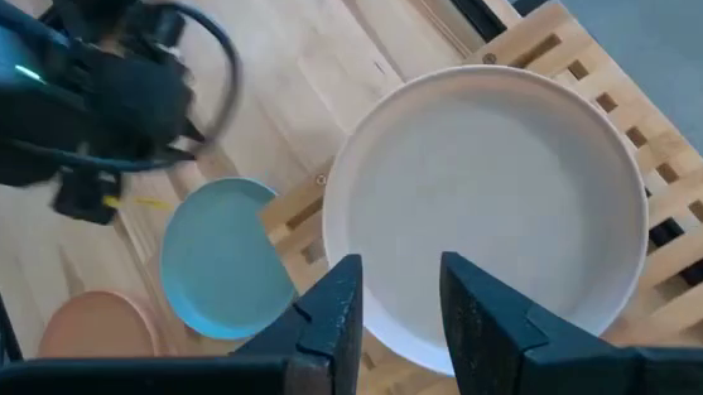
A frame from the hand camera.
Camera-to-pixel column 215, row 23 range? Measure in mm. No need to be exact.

541 millimetres

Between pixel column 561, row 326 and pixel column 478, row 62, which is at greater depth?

pixel column 478, row 62

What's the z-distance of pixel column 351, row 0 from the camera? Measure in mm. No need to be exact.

496 millimetres

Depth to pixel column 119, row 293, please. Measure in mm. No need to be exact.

513 millimetres

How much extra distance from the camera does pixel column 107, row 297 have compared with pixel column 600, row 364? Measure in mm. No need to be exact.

481 millimetres

